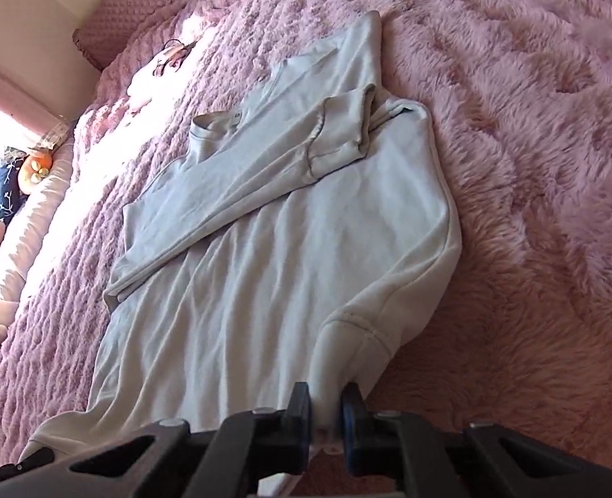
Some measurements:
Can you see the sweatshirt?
Yes.
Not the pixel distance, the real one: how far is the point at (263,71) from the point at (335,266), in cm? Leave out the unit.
50.4
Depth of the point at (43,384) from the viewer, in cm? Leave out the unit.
65.2
